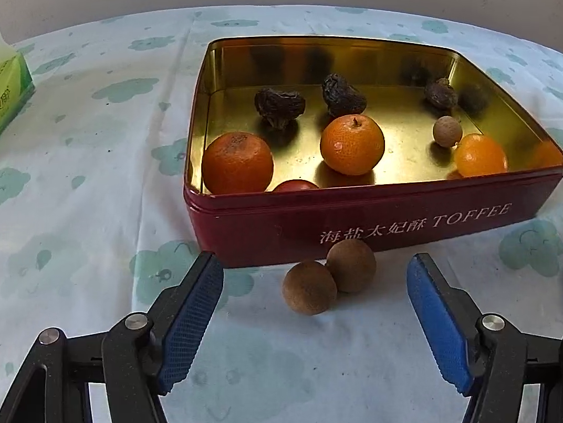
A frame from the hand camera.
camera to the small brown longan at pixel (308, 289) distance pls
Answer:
The small brown longan at pixel (308, 289) lies at roughly 132 millimetres from the camera.
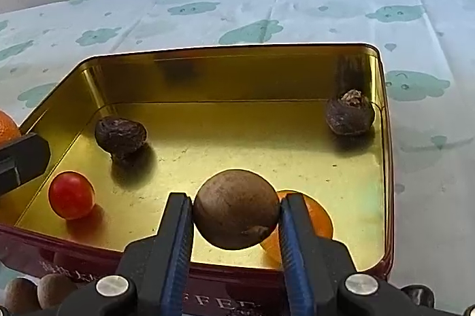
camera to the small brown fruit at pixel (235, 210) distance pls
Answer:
The small brown fruit at pixel (235, 210) lies at roughly 113 millimetres from the camera.
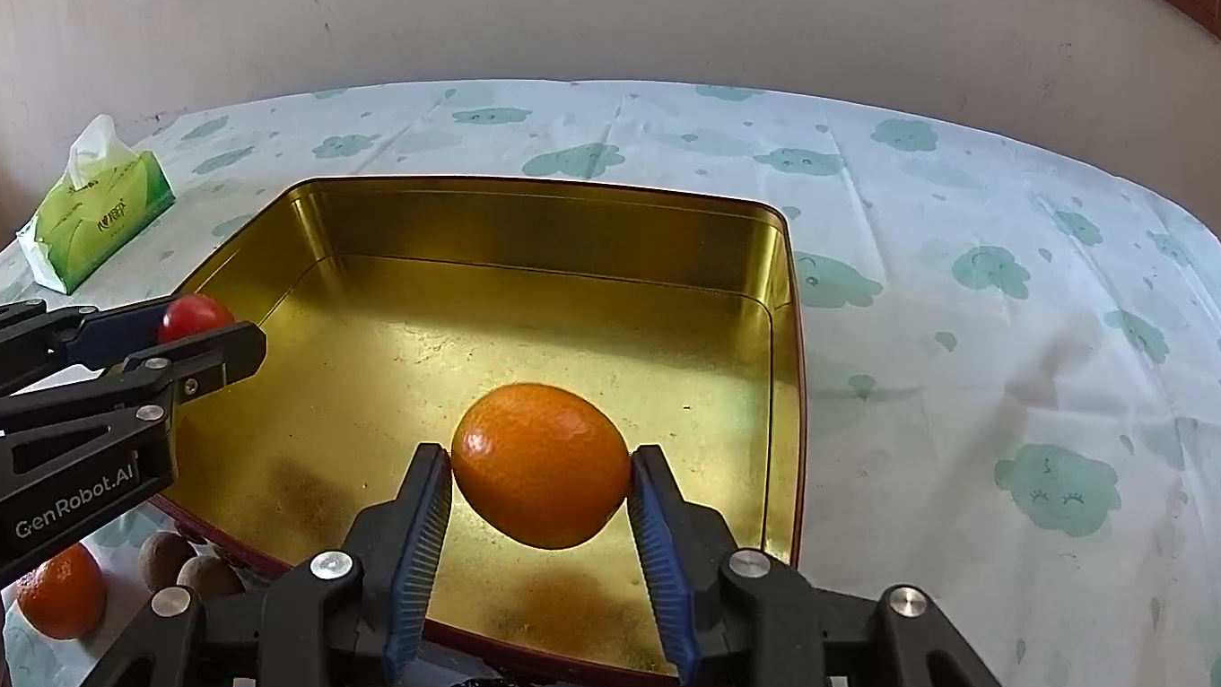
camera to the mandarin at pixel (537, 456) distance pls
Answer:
The mandarin at pixel (537, 456) lies at roughly 103 millimetres from the camera.
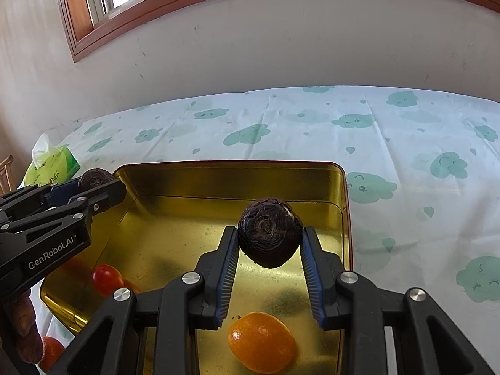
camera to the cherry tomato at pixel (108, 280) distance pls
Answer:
The cherry tomato at pixel (108, 280) lies at roughly 148 millimetres from the camera.
